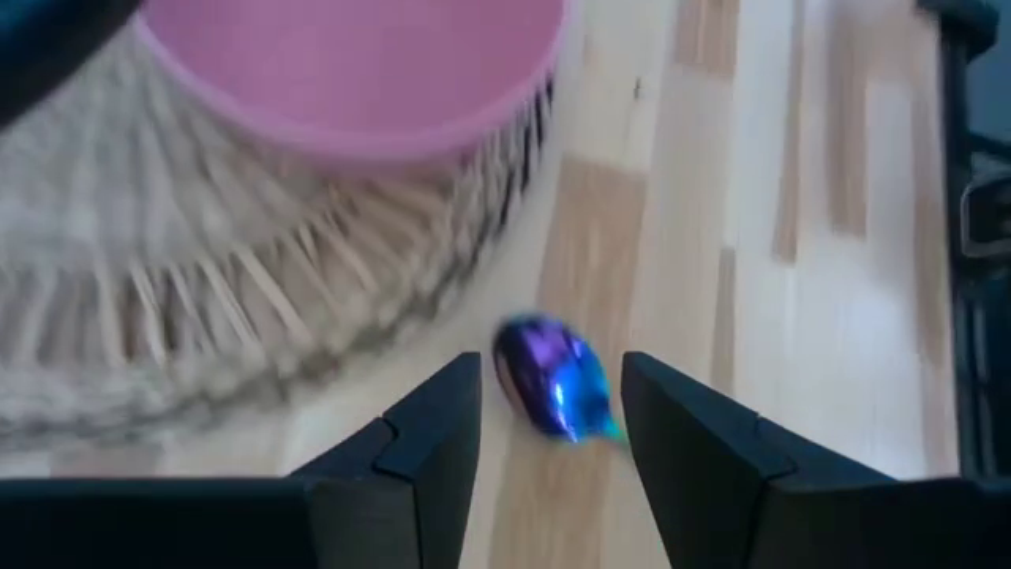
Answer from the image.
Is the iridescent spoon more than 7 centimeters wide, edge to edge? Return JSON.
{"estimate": false}

